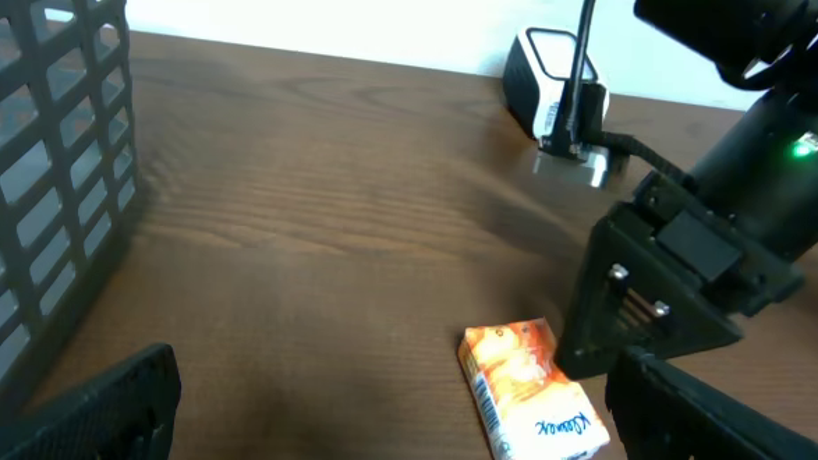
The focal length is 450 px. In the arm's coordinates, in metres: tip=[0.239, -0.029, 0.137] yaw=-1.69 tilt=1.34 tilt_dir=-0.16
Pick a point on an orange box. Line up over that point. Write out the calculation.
Orange box: pixel (544, 425)
Where the gripper would land: below the image
Gap right in the image: about 0.105 m
Gap up in the image: about 0.056 m
Image right, in the arm's axes = (cos(yaw), sin(yaw)) = (cos(-1.69), sin(-1.69)) = (-0.119, -0.993)
Image up, in the arm's axes = (-sin(yaw), cos(yaw)) = (0.993, -0.119)
Move = gap right * image right + gap up * image up = 0.105 * (-0.119, -0.993) + 0.056 * (0.993, -0.119) = (0.043, -0.111) m
Goal = tip + move = (0.239, -0.029) + (0.043, -0.111) = (0.282, -0.140) m
Distance to move = sqrt(0.043^2 + (-0.111)^2) = 0.119 m
Lined up to begin with (within 0.02 m)? 0.119 >= 0.02, so no
